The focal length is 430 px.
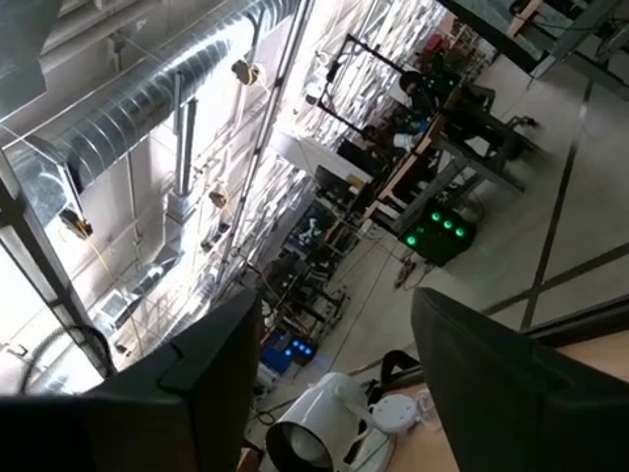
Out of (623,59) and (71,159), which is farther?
(623,59)

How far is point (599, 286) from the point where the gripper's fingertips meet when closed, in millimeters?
2175

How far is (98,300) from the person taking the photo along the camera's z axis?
16.127ft

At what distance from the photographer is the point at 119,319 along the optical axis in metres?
4.934

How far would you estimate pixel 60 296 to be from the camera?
9.444ft

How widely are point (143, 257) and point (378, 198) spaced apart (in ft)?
10.306

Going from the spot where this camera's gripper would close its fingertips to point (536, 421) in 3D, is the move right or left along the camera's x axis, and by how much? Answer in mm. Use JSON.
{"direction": "right", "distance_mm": 24}

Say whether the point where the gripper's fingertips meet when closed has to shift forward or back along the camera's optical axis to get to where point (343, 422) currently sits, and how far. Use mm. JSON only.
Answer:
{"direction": "forward", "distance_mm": 513}

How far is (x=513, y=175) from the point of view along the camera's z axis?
3.772 metres

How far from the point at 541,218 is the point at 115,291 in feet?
14.816

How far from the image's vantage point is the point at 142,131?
3.237 metres

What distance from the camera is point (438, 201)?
12.417 ft

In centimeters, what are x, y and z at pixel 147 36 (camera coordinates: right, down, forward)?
(-135.5, -161.9, 338.2)

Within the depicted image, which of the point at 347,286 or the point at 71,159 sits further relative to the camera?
the point at 347,286

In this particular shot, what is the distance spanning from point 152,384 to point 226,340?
0.017 meters

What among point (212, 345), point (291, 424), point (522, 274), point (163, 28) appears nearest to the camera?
point (212, 345)

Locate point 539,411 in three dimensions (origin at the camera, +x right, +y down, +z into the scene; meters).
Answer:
(0.031, 0.024, 0.060)

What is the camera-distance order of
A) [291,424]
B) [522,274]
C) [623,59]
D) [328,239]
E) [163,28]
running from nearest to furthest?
[291,424]
[522,274]
[623,59]
[163,28]
[328,239]

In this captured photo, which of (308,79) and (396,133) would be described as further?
(308,79)

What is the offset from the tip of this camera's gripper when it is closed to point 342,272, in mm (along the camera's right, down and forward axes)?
(382, 486, 5897)

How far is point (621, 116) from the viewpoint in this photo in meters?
2.683

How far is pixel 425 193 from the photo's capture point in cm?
372.2

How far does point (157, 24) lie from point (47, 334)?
318.0 cm

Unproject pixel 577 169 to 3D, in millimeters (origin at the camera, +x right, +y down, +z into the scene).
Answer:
(1693, -427, 2775)

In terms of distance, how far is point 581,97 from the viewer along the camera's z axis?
11.390 feet

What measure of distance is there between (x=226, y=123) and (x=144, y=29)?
1.809 meters

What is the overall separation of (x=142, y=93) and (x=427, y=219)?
8.247ft
